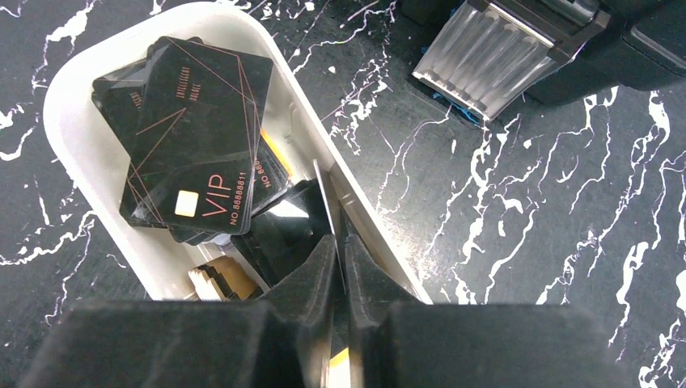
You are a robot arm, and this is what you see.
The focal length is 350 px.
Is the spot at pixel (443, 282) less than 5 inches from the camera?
No.
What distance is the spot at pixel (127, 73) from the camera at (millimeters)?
159 millimeters.
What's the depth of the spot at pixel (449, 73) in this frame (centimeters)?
23.4 centimeters.
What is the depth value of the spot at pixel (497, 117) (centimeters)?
26.1 centimeters.
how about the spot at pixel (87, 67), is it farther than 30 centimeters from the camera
No.
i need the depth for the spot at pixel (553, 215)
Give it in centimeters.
26.1 centimeters.
